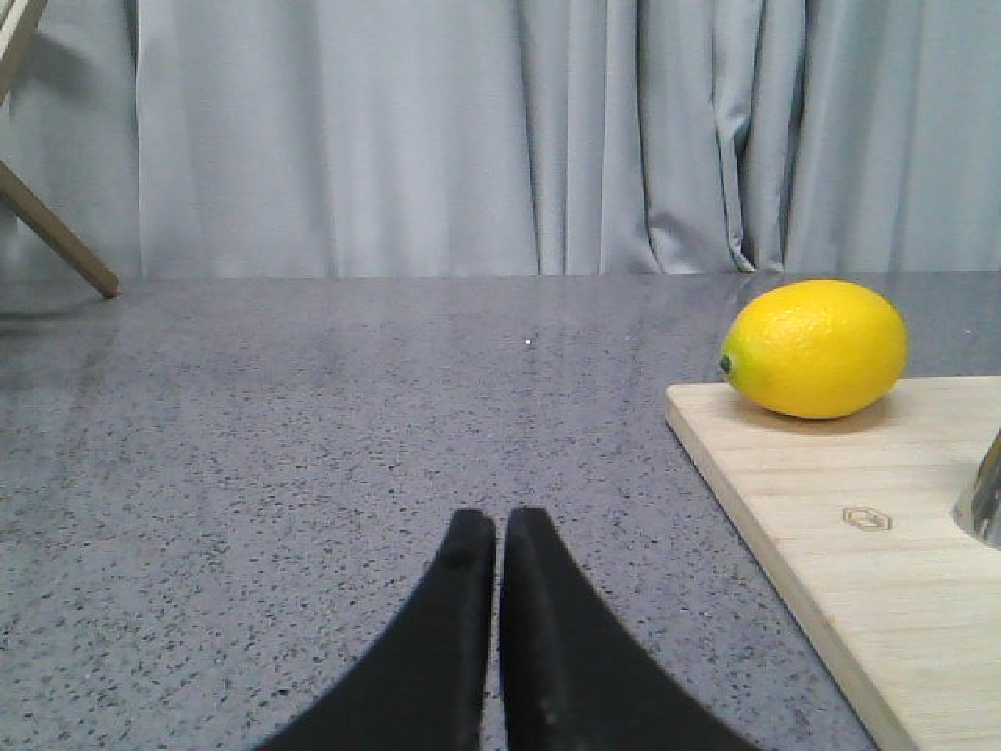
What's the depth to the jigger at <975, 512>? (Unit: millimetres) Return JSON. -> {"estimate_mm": 281}
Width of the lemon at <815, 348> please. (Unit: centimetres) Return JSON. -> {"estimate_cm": 8.0}
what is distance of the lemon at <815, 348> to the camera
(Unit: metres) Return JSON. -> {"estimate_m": 0.343}
